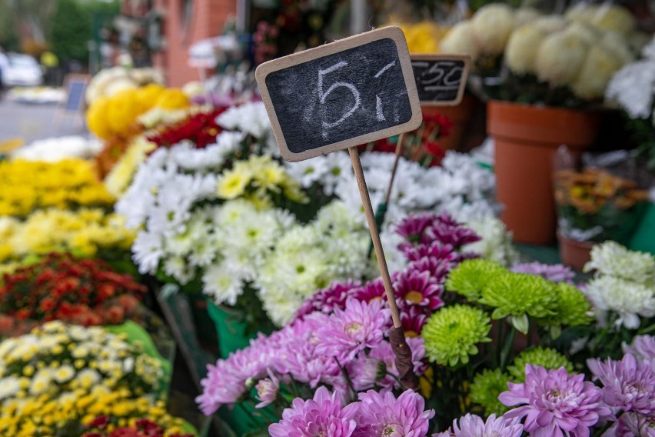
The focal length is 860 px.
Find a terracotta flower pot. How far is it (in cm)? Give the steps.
Position in the image: (533, 161)
Opposite edges: (520, 241), (542, 107)
Span in pixels = sqrt((542 - 520)^2 + (241 - 107)^2) = 136 px
Actual span: about 28.3 cm
Distance = focal length * actual span / span in pixels = 860 * 28.3 / 136 = 179.0 cm
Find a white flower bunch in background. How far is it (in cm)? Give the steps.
Position in the image: (314, 261)
Opposite edges: (263, 301), (360, 222)
Span in pixels = sqrt((360 - 263)^2 + (301 - 222)^2) = 125 px
Actual span: about 16.0 cm
Distance = focal length * actual span / span in pixels = 860 * 16.0 / 125 = 110.1 cm
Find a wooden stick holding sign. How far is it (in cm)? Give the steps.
Position in the image: (347, 118)
Opposite edges: (329, 45), (409, 386)
Span in pixels = sqrt((409 - 329)^2 + (386 - 45)^2) = 350 px
Actual span: about 34.2 cm
Distance = focal length * actual span / span in pixels = 860 * 34.2 / 350 = 84.0 cm
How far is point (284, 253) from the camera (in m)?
1.11
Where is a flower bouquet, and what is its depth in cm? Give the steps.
Position in the image: (596, 205)
Opposite edges: (555, 195), (639, 215)
Span in pixels = sqrt((639 - 555)^2 + (215 - 195)^2) = 86 px
Actual span: about 16.4 cm
Distance = focal length * actual span / span in pixels = 860 * 16.4 / 86 = 164.0 cm
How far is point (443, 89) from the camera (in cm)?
106.1
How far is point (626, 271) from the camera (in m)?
0.97
